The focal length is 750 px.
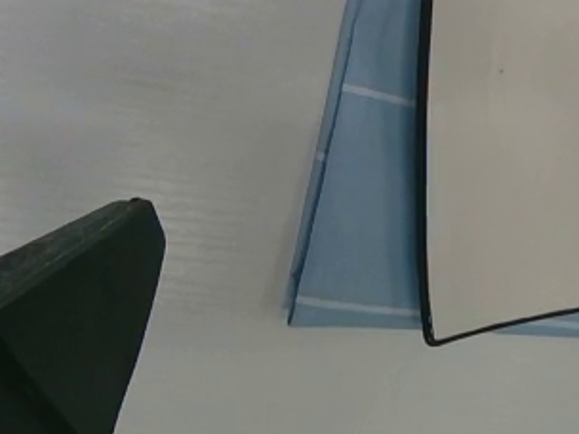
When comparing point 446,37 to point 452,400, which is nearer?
point 446,37

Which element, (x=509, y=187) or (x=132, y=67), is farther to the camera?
(x=509, y=187)

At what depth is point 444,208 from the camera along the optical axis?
0.980 ft

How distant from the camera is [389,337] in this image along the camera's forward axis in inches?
12.44

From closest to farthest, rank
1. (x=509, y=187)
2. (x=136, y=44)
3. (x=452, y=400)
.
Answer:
(x=136, y=44) < (x=509, y=187) < (x=452, y=400)

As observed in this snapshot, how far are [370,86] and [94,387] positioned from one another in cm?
17.8

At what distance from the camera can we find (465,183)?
0.978ft

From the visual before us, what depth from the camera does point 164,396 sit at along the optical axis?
29.6 cm

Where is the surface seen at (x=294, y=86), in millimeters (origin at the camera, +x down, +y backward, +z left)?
(-48, -272, -2)

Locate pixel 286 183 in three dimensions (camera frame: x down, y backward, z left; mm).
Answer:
(-13, -282, 1)

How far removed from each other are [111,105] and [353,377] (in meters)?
0.15

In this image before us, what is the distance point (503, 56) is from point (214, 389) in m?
0.17

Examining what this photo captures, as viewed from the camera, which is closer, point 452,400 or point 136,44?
point 136,44

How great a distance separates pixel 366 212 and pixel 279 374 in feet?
0.24

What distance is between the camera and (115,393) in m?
0.14

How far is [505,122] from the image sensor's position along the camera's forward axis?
0.966 ft

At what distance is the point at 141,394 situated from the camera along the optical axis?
0.29m

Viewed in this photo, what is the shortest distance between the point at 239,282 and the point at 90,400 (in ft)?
0.53

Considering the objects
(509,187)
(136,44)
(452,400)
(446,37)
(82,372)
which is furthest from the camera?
(452,400)

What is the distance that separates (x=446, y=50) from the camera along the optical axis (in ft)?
0.92

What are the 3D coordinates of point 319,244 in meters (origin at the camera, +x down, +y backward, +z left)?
(0.010, -0.292, -0.012)

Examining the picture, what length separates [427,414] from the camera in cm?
33.2

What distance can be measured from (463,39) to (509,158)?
0.179ft
